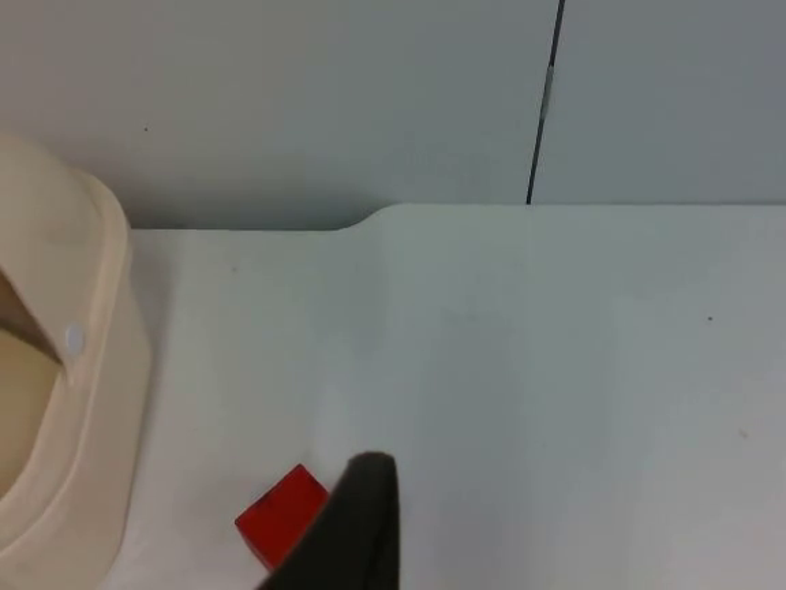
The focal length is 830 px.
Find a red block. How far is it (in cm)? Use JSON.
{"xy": [274, 522], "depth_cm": 48.1}
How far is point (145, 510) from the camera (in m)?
0.535
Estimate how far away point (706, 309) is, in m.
0.637
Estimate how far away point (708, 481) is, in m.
0.553
